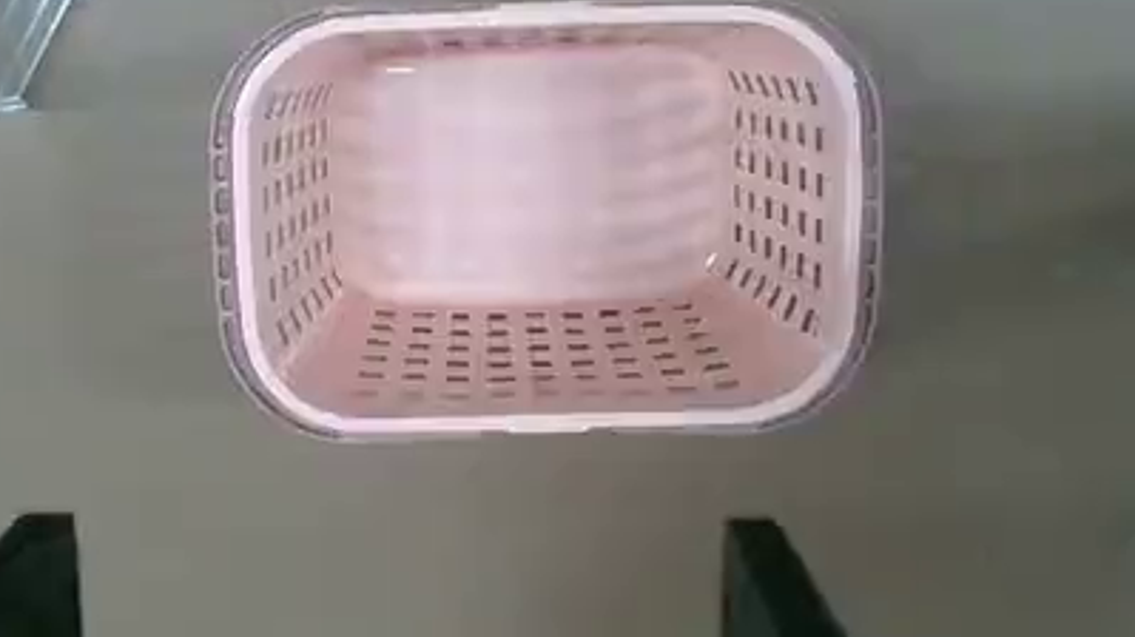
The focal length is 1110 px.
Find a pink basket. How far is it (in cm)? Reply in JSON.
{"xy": [564, 217], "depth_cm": 66.9}
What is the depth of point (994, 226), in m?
0.673
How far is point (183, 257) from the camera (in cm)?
68.1
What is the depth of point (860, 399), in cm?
68.9
